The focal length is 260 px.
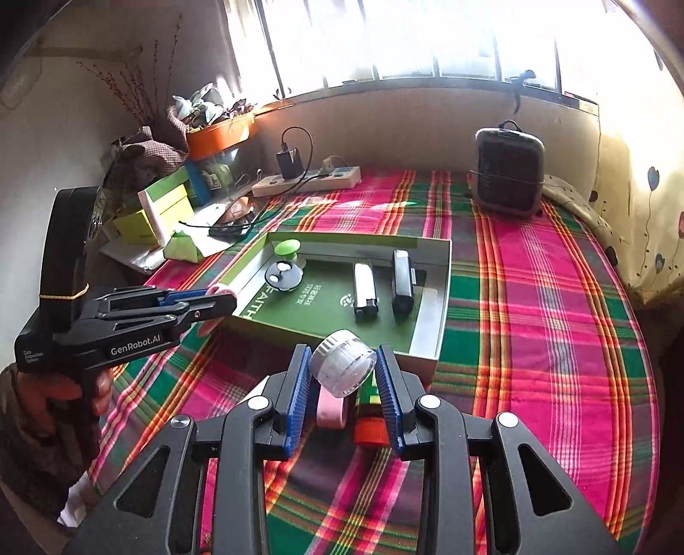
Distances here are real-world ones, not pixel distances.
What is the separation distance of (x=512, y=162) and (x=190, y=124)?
2.562ft

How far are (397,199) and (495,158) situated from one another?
7.41 inches

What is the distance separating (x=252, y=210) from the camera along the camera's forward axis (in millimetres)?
493

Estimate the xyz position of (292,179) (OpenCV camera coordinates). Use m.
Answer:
(-0.109, -0.244, 0.559)

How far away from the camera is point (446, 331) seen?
222mm

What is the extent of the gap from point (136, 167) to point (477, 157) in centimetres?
75.8

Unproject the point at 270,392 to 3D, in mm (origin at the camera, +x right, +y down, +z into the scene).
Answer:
(-25, 38, 86)

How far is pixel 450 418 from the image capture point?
0.227 feet

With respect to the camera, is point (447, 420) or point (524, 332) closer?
point (447, 420)

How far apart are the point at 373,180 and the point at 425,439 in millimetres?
539

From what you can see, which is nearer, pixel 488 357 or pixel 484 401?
pixel 484 401

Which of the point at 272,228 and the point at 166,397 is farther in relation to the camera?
the point at 272,228

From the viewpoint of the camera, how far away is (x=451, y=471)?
0.049 m

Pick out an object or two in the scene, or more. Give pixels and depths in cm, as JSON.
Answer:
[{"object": "white ribbed round cap", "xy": [342, 367], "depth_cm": 10.6}]

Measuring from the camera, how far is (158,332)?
123 millimetres

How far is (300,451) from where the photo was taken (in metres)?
0.166

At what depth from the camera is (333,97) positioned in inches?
20.92

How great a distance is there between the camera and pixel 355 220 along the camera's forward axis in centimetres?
39.6
